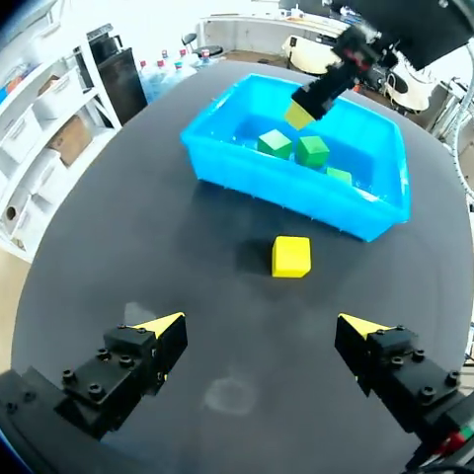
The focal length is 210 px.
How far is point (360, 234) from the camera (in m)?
0.211
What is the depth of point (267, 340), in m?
0.178
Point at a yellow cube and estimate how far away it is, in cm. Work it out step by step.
Location: (291, 251)
Endpoints: (273, 256), (310, 256)
Span in the image = 310 - 273 = 37 px
Actual span ≈ 3.3 cm
Depth = focal length × actual span / span in the image = 210 × 3.3 / 37 = 18.7 cm
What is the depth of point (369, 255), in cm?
21.6
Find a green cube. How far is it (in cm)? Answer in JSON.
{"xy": [274, 143], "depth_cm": 22.1}
